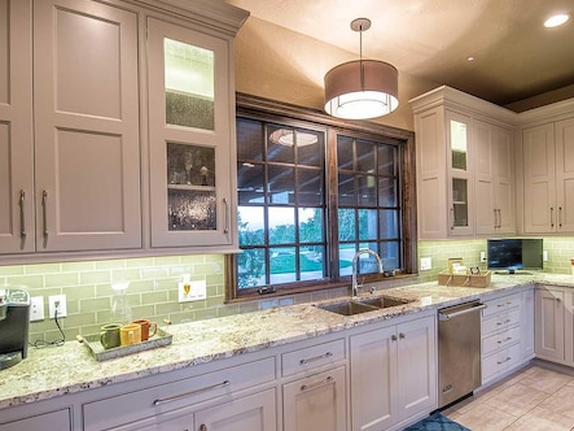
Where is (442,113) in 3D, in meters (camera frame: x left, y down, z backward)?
(-1.44, -0.93, -3.14)

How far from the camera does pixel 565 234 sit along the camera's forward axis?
131 inches

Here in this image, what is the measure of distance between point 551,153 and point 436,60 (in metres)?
1.69

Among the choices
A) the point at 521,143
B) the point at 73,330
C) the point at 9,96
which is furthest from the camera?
the point at 521,143

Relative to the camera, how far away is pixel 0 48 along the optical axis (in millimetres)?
1576

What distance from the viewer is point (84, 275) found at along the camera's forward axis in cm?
193

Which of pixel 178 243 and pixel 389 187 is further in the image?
pixel 389 187

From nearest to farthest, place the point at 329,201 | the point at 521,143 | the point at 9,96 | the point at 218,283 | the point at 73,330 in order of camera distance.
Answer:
the point at 9,96 → the point at 73,330 → the point at 218,283 → the point at 329,201 → the point at 521,143

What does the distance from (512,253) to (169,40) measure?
4.04 m

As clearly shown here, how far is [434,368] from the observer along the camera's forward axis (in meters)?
2.46

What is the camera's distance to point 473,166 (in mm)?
3339

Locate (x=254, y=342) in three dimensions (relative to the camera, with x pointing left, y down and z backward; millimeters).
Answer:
(155, 634, -1723)

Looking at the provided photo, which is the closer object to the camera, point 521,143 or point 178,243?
point 178,243

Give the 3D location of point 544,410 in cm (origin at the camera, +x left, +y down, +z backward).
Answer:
(-202, 153, -249)

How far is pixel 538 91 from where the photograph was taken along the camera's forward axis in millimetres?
3794

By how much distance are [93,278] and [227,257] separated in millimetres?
743

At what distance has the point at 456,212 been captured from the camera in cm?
321

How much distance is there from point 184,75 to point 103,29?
1.30 feet

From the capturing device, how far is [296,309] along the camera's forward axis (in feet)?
7.94

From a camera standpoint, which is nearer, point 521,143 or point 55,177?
point 55,177

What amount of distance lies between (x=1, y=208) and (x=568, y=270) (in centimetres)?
484

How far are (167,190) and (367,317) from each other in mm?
1363

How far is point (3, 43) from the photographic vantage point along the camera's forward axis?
1.58 m
